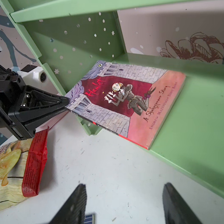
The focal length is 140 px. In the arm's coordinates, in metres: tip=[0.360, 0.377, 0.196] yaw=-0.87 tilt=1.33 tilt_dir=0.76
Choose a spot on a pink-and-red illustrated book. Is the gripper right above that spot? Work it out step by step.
Pink-and-red illustrated book: pixel (126, 102)
Spot straight below the gripper: (139, 215)
Error right in the picture ~ -0.008 m
Error up in the picture ~ 0.141 m
Picture right, in the arm's axes = (cos(yaw), sin(yaw)) = (cos(-0.87), sin(-0.87)) = (0.645, -0.764)
Picture up, in the arm's axes = (-sin(yaw), cos(yaw)) = (0.764, 0.645)
Move = error right * picture right + error up * picture up = -0.008 * (0.645, -0.764) + 0.141 * (0.764, 0.645) = (0.103, 0.097) m
New position = tip + move = (0.360, 0.377) + (0.103, 0.097) = (0.463, 0.474) m
Length of the move = sqrt(0.103**2 + 0.097**2) = 0.141 m
Lined up (within 0.02 m)? 0.141 >= 0.02, so no
